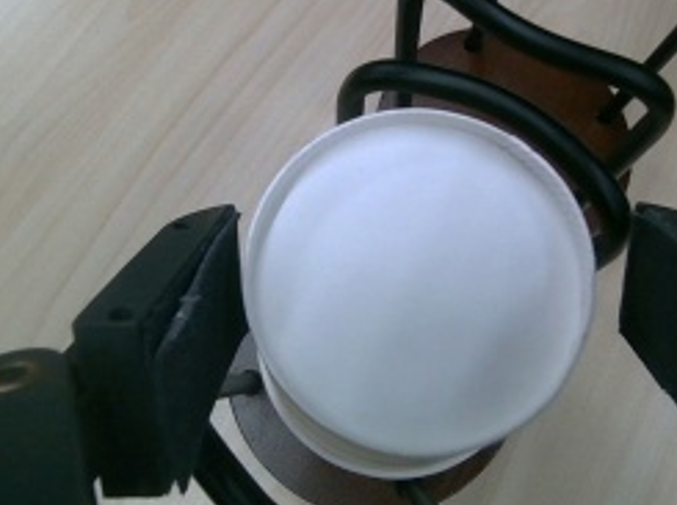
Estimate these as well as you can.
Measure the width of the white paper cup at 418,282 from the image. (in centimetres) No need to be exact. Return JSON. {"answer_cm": 5}
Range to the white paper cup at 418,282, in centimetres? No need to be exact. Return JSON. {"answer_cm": 8}
